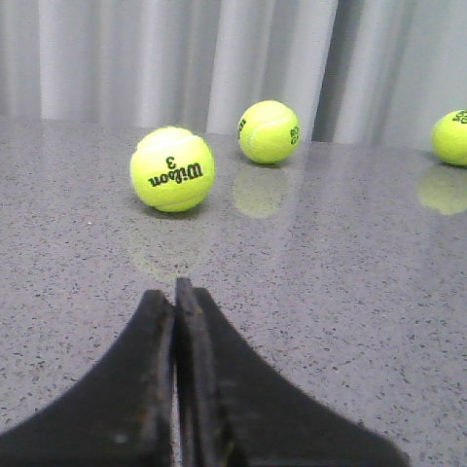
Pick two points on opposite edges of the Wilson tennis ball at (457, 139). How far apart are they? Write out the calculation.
Real size: about 6.2 cm
Edges: (457, 111), (457, 164)
Size in pixels = 164 - 111 = 53 px
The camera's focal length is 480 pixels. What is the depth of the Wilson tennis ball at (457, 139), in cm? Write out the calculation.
Depth = focal length * real size / size in pixels = 480 * 6.2 / 53 = 56.2 cm
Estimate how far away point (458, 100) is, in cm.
60.6
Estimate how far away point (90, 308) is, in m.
0.261
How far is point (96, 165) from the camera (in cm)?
48.2
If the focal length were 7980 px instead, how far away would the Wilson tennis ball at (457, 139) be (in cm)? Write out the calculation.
Depth = focal length * real size / size in pixels = 7980 * 6.2 / 53 = 933.5 cm
